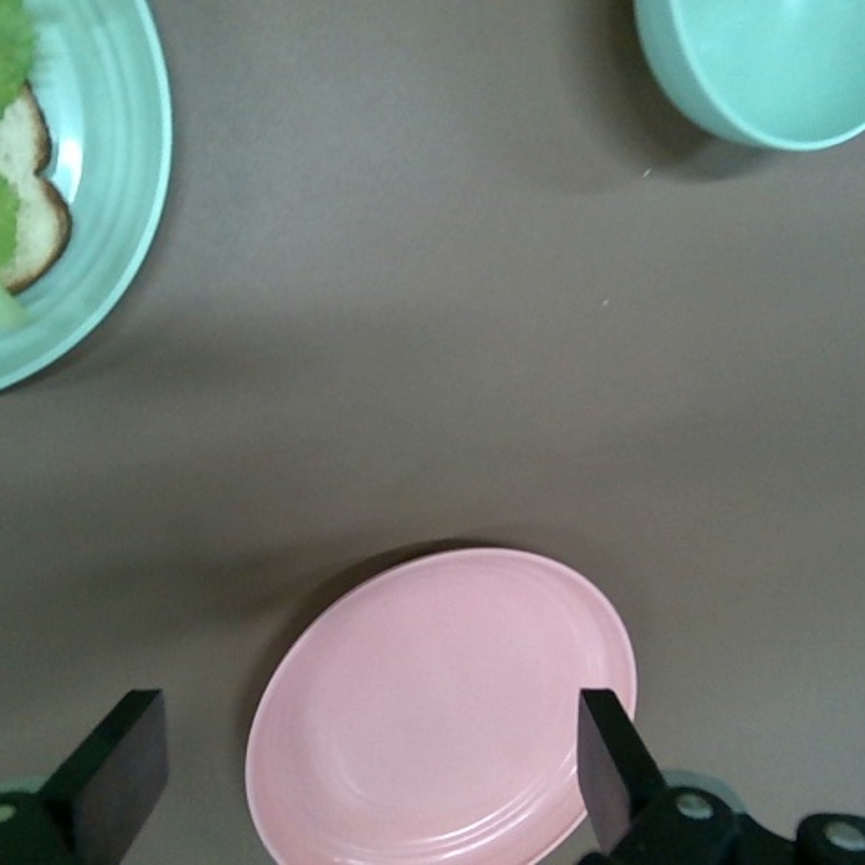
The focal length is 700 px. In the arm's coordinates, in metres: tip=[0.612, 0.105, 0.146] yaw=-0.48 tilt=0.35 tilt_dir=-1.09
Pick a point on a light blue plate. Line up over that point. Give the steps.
Light blue plate: pixel (98, 72)
Where the gripper would land: (293, 491)
Error right in the picture ≈ -0.057 m
Error up in the picture ≈ 0.163 m
Picture right, in the arm's axes = (cos(yaw), sin(yaw)) = (cos(-0.48), sin(-0.48)) = (0.887, -0.462)
Picture up, in the arm's axes = (-sin(yaw), cos(yaw)) = (0.462, 0.887)
Move = error right × picture right + error up × picture up = -0.057 × (0.887, -0.462) + 0.163 × (0.462, 0.887) = (0.025, 0.171) m
Goal = tip + move = (0.612, 0.105) + (0.025, 0.171) = (0.637, 0.276) m
Length of the move = √(0.025² + 0.171²) = 0.173 m
Lined up before moving (within 0.02 m)? 0.173 ≥ 0.02, so no
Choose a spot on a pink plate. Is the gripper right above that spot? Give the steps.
Pink plate: pixel (415, 737)
Where the gripper would land: (293, 491)
Error right in the picture ≈ 0.051 m
Error up in the picture ≈ -0.138 m
Picture right, in the arm's axes = (cos(yaw), sin(yaw)) = (cos(-0.48), sin(-0.48)) = (0.887, -0.462)
Picture up, in the arm's axes = (-sin(yaw), cos(yaw)) = (0.462, 0.887)
Move = error right × picture right + error up × picture up = 0.051 × (0.887, -0.462) + (-0.138) × (0.462, 0.887) = (-0.019, -0.146) m
Goal = tip + move = (0.612, 0.105) + (-0.019, -0.146) = (0.593, -0.041) m
Length of the move = √((-0.019)² + (-0.146)²) = 0.147 m
Lined up (within 0.02 m)? 0.147 ≥ 0.02, so no
